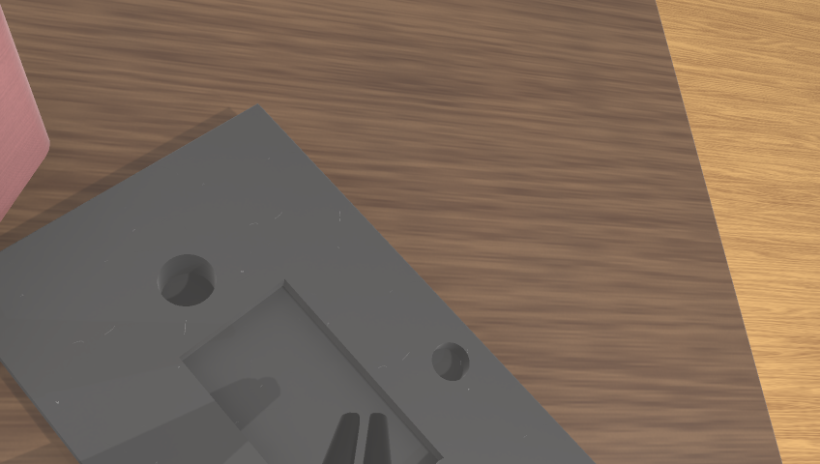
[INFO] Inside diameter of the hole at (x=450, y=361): 1 cm
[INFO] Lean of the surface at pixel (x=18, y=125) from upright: 0 degrees
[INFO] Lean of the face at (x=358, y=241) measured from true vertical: 90 degrees
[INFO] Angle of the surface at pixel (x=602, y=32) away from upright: 90 degrees
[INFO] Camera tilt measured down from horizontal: 60 degrees
